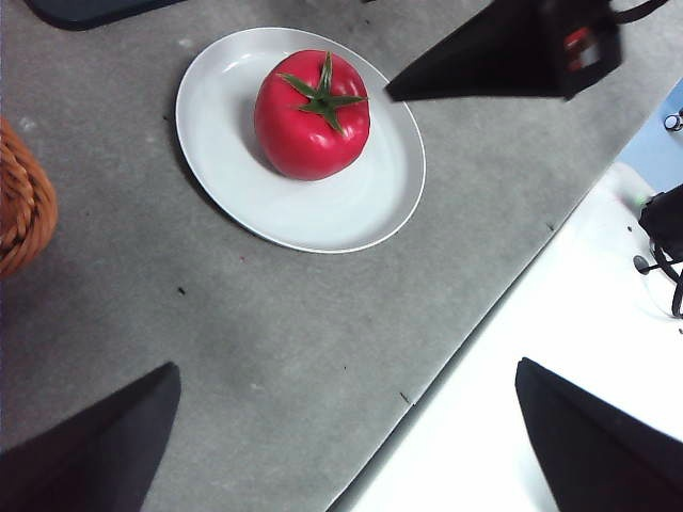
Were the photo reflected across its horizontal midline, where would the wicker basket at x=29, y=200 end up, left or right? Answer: Left
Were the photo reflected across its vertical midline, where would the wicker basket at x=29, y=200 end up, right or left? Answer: Right
